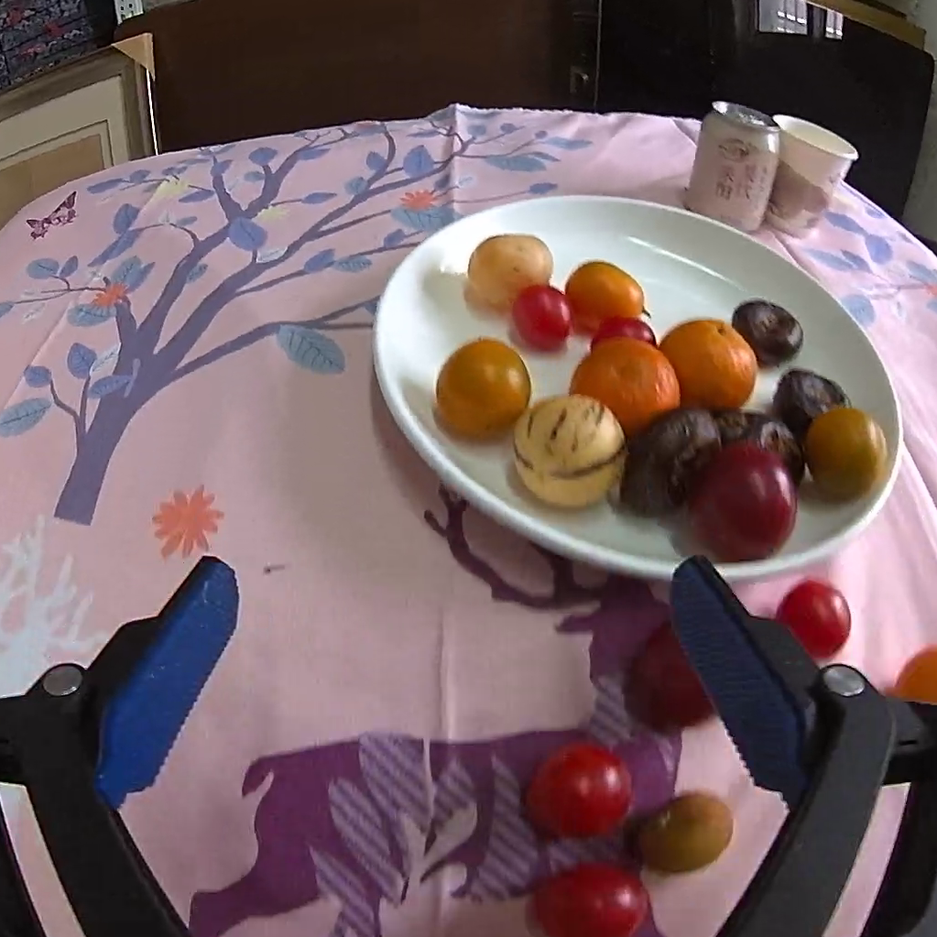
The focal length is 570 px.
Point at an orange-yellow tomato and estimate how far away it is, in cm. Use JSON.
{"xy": [483, 386], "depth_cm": 21.6}
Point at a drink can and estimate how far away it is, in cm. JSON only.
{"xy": [733, 166], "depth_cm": 34.0}
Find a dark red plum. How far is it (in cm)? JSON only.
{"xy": [743, 500], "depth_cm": 16.3}
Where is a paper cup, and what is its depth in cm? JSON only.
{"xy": [812, 173], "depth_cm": 33.2}
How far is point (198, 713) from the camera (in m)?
0.158
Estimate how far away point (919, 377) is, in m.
0.264
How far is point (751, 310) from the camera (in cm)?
26.4
